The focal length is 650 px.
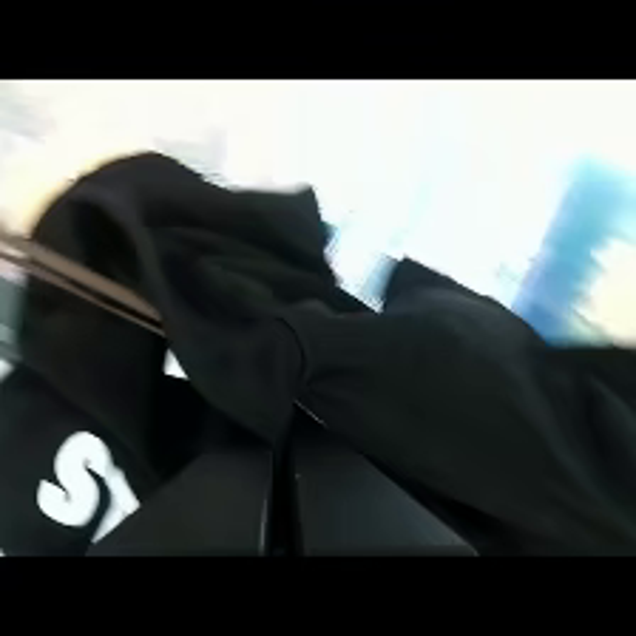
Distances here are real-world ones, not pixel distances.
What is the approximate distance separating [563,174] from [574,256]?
57 millimetres

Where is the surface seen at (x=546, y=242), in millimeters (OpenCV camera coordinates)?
(186, -75, 449)

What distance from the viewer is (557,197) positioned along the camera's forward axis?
44.6 centimetres

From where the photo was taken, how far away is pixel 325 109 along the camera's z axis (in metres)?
0.485

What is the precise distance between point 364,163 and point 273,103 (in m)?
0.085

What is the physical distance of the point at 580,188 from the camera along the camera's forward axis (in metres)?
0.443

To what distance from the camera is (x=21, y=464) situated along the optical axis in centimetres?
51.4

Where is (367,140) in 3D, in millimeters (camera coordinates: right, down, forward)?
(67, -155, 477)

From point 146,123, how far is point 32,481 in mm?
298

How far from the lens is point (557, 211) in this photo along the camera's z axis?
0.447m

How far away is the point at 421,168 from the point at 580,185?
0.350 feet

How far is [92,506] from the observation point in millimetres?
501

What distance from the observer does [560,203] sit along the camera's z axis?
44.6 centimetres

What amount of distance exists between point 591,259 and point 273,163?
0.775ft

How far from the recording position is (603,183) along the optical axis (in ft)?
1.441

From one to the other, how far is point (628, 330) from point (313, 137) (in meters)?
0.260

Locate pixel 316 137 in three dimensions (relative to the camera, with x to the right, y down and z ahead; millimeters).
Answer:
(30, -160, 486)

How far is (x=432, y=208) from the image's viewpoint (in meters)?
0.466
